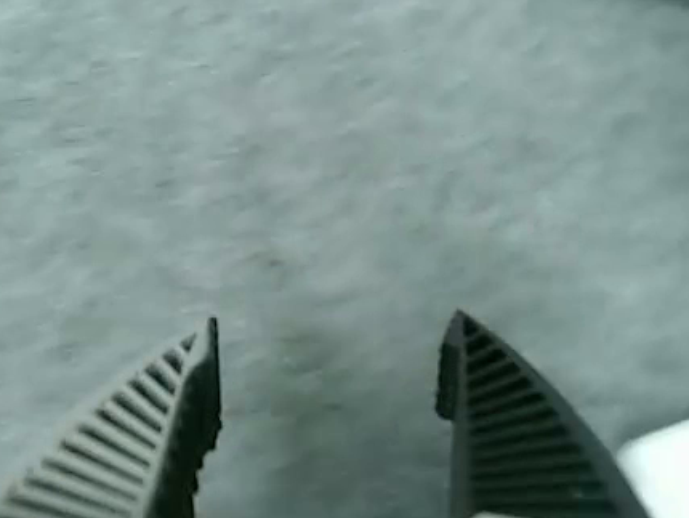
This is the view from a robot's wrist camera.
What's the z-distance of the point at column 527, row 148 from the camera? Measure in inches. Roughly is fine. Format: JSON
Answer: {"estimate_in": 9}
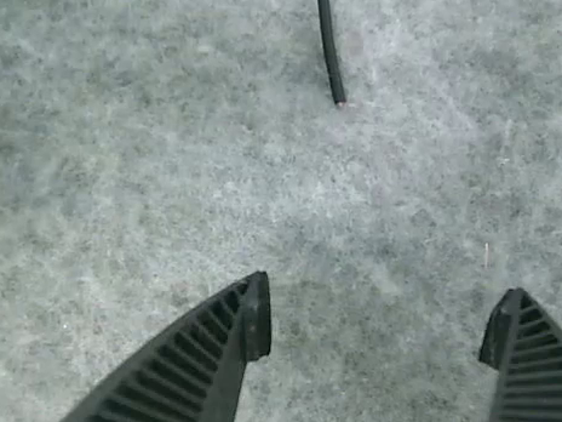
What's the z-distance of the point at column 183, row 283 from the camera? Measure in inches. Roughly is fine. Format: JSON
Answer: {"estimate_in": 6}
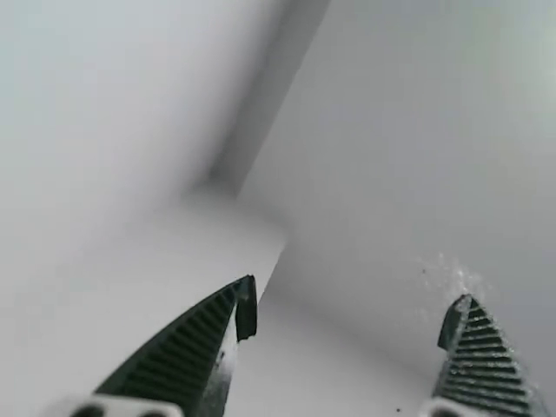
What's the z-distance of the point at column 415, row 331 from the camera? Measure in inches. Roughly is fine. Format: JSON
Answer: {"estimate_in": 45}
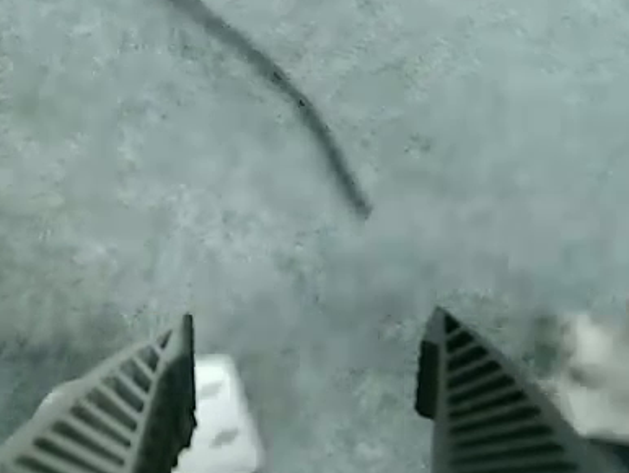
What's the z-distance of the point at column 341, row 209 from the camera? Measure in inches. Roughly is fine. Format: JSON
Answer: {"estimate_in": 11}
